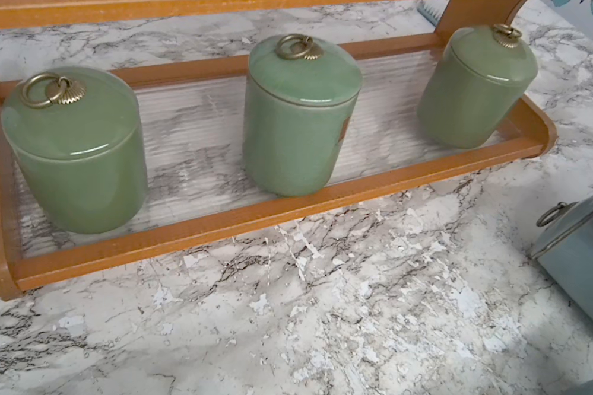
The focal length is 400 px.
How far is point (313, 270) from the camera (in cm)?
31.1
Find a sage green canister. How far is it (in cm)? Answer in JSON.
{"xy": [487, 69], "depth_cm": 32.0}
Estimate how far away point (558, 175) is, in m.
0.412
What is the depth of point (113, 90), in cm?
24.2
